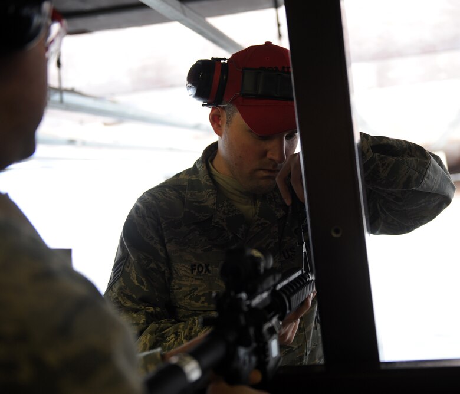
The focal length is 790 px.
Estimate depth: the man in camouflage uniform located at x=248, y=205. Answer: Approximately 6.7 feet.
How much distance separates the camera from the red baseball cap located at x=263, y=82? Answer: Maybe 6.3 feet.
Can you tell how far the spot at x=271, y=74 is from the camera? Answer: About 6.3 feet from the camera.
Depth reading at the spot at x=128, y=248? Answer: Around 6.3 feet.
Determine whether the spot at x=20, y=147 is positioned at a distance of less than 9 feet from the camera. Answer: yes
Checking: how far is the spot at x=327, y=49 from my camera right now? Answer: It's about 4.5 feet away.
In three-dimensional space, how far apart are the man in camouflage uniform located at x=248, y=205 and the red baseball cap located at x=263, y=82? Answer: ~1.1 feet
